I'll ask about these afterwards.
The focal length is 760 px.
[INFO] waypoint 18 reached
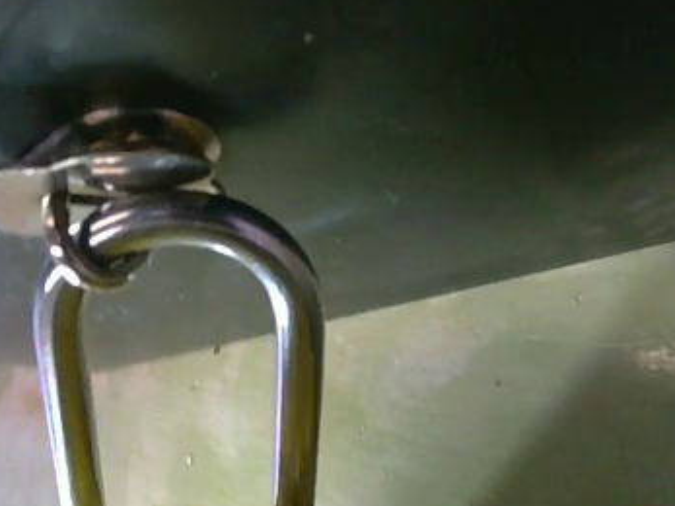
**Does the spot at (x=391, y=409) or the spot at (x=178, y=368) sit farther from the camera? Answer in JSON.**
{"answer": "spot at (x=178, y=368)"}

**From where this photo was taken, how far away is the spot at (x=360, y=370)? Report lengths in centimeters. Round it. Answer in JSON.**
{"answer_cm": 11}

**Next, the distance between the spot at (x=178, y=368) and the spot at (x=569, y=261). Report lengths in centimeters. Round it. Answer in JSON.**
{"answer_cm": 8}

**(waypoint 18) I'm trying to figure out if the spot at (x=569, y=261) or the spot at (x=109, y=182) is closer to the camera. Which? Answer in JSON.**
{"answer": "spot at (x=109, y=182)"}

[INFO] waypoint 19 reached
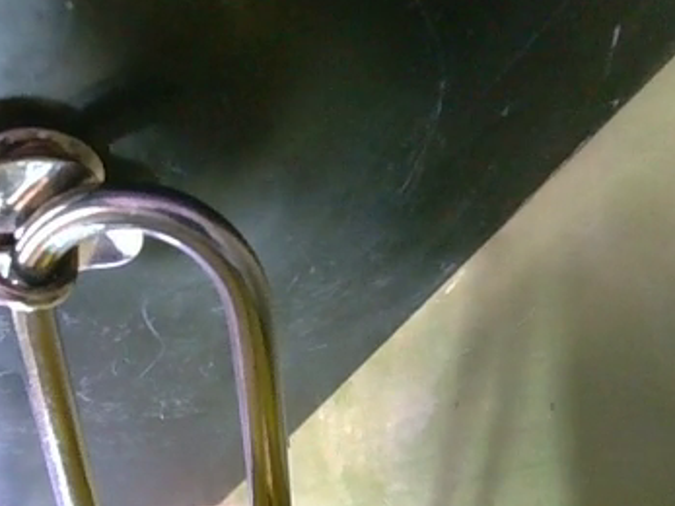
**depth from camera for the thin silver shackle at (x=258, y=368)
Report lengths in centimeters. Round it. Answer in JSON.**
{"answer_cm": 7}

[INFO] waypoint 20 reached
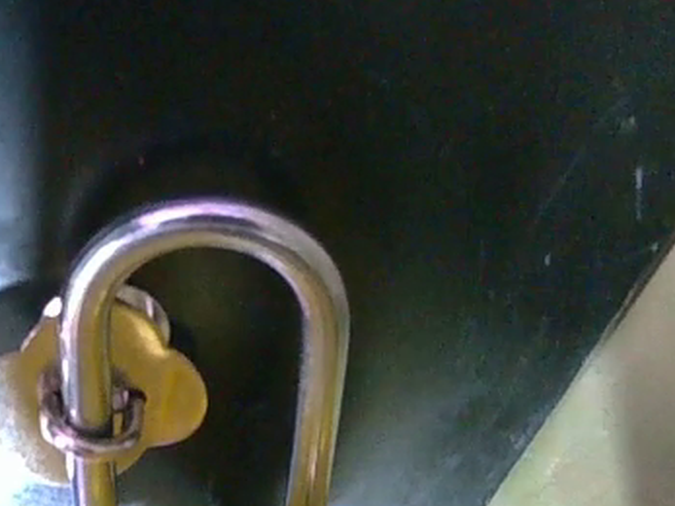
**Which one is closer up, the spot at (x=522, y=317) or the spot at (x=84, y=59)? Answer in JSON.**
{"answer": "spot at (x=84, y=59)"}

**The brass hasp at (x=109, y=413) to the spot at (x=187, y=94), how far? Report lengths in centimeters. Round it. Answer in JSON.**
{"answer_cm": 3}

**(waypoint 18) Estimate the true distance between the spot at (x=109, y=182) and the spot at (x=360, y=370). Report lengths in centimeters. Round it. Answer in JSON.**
{"answer_cm": 6}

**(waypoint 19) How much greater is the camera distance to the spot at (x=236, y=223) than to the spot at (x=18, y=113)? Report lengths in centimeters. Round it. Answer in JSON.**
{"answer_cm": 2}

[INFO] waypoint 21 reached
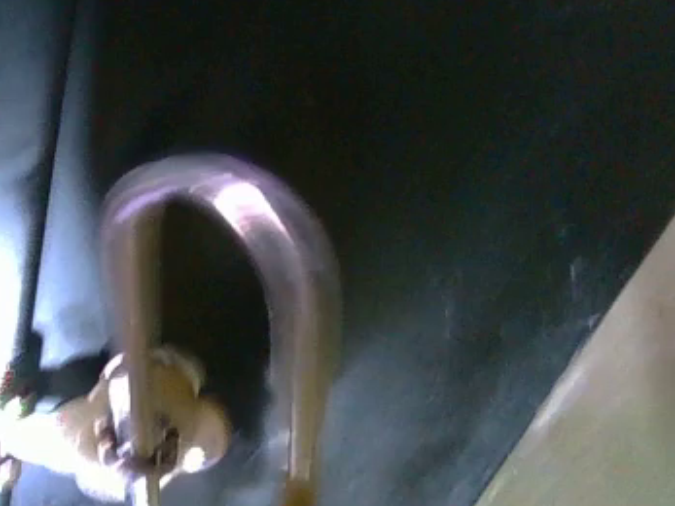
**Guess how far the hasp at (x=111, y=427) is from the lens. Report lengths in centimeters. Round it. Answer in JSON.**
{"answer_cm": 8}

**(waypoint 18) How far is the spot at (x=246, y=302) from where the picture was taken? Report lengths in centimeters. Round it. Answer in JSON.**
{"answer_cm": 11}

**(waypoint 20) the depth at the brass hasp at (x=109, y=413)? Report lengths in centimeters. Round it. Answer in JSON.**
{"answer_cm": 7}

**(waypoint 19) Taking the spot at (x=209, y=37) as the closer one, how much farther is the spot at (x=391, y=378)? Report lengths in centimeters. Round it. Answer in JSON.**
{"answer_cm": 6}

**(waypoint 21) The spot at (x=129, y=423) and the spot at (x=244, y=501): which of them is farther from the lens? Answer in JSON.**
{"answer": "spot at (x=244, y=501)"}

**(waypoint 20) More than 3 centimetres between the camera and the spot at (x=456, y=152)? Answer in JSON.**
{"answer": true}

